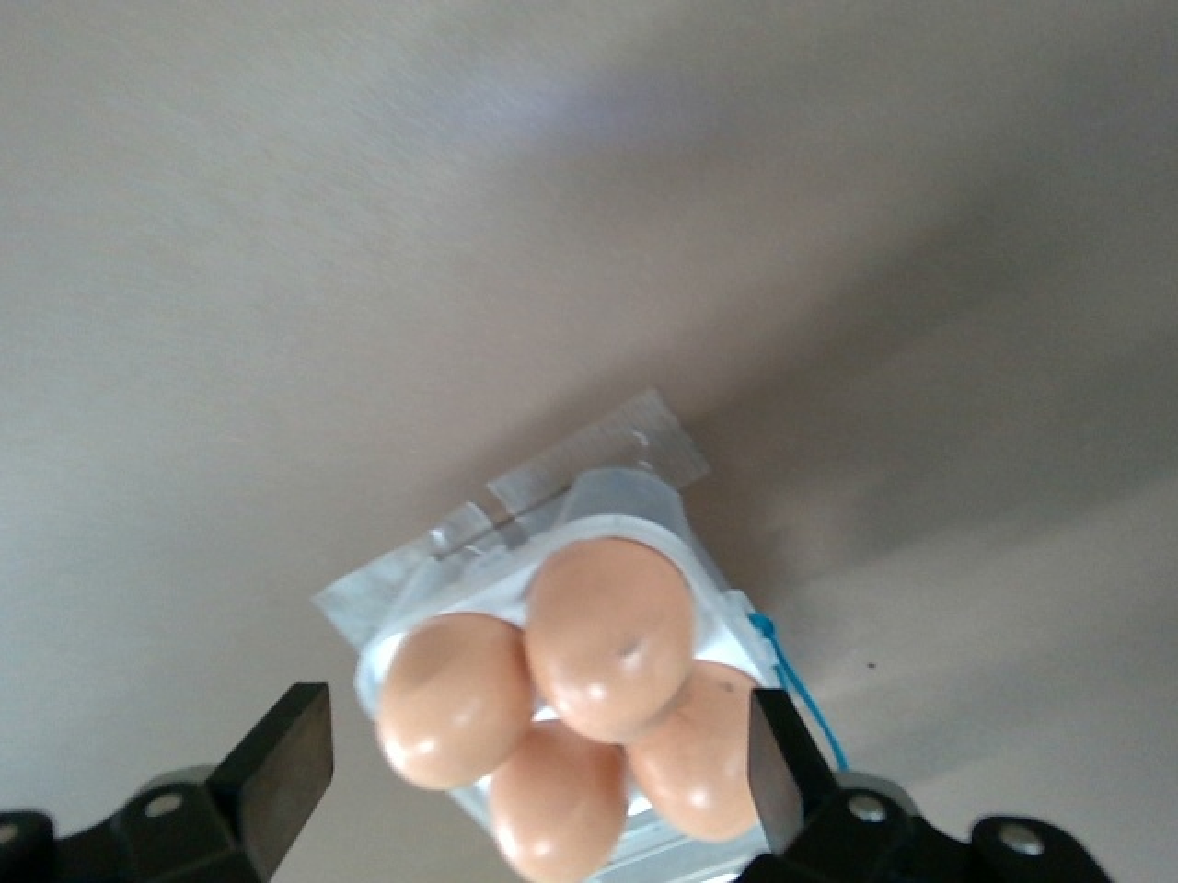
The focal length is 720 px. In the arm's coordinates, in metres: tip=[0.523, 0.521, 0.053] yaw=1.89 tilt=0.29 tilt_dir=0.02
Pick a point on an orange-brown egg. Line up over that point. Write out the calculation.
Orange-brown egg: at (455, 694)
Spot straight below the gripper: (546, 703)
Gap right in the picture ~ -0.023 m
Gap up in the picture ~ -0.003 m
Picture right, in the arm's axes = (cos(yaw), sin(yaw)) = (cos(1.89), sin(1.89)) = (-0.314, 0.949)
Picture up, in the arm's axes = (-sin(yaw), cos(yaw)) = (-0.949, -0.314)
Move = gap right * picture right + gap up * picture up = -0.023 * (-0.314, 0.949) + (-0.003) * (-0.949, -0.314) = (0.010, -0.021) m
Goal = tip + move = (0.523, 0.521) + (0.010, -0.021) = (0.533, 0.500) m
Length of the move = sqrt(0.010**2 + (-0.021)**2) = 0.023 m
Lined up before the move (within 0.02 m)? 0.023 >= 0.02, so no
